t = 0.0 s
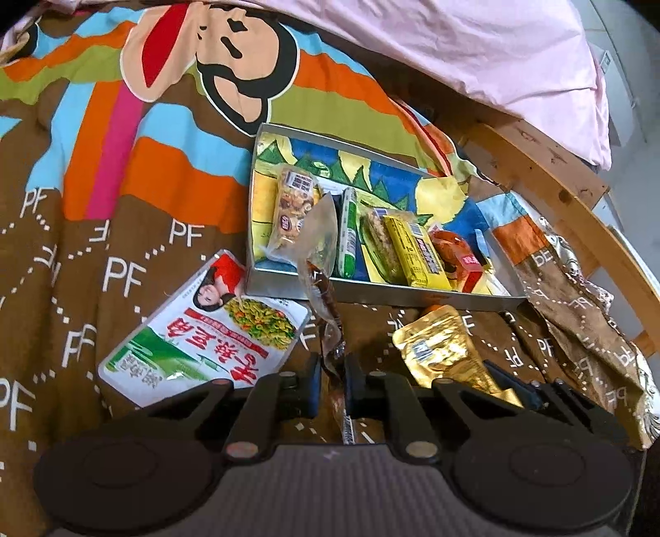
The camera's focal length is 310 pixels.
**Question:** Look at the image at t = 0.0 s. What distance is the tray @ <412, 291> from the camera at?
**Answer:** ~27.1 cm

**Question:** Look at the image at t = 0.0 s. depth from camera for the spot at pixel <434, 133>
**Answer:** ~56.4 cm

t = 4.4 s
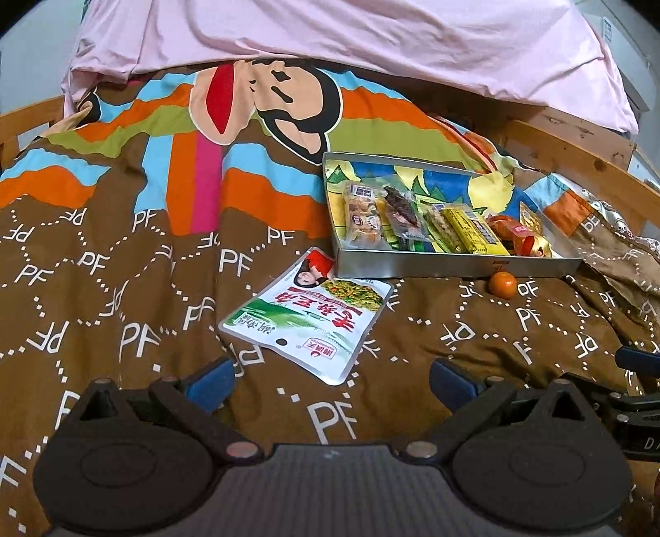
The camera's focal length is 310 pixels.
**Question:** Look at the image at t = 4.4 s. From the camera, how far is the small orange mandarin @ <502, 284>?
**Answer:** ~29.7 cm

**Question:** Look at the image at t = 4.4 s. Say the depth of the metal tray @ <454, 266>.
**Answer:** ~30.2 cm

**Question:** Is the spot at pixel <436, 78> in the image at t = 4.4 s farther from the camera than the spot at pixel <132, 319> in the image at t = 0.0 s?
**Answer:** yes

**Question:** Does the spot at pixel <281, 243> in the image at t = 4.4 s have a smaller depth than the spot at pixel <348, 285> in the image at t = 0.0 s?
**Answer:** no

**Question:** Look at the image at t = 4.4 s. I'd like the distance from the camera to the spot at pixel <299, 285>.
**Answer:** ~27.2 cm

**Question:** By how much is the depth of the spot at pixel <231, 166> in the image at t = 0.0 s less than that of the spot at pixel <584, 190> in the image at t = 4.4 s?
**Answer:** 8.5 cm

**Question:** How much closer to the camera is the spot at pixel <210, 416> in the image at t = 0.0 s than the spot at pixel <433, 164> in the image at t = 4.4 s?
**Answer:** 40.4 cm

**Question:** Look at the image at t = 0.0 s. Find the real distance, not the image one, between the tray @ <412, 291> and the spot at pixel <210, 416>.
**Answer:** ~22.7 cm

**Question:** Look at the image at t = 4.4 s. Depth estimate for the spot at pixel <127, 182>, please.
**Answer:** ~30.0 cm

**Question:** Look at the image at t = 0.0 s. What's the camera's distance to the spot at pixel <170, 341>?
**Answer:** ~16.8 cm

